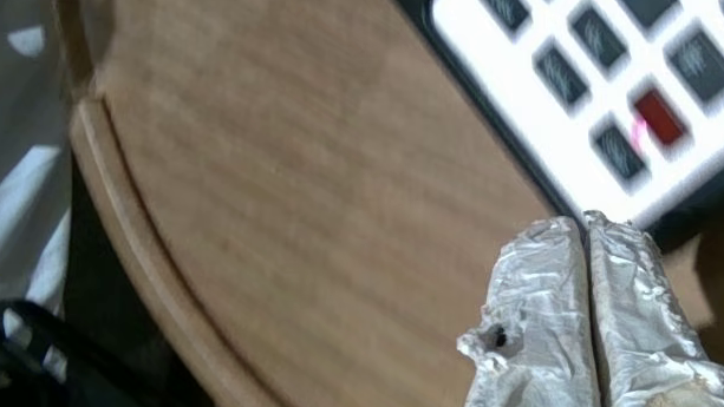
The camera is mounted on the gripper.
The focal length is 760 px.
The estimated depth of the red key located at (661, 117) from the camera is one hundred fifty-three millimetres.
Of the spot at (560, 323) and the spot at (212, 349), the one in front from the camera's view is the spot at (560, 323).
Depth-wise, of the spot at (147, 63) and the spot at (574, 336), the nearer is the spot at (574, 336).
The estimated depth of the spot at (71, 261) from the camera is seven hundred sixty-six millimetres.
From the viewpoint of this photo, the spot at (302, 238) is two hundred sixty-three millimetres away.
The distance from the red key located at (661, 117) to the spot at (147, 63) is one hundred ninety-nine millimetres.
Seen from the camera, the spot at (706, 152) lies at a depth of one hundred forty-nine millimetres.
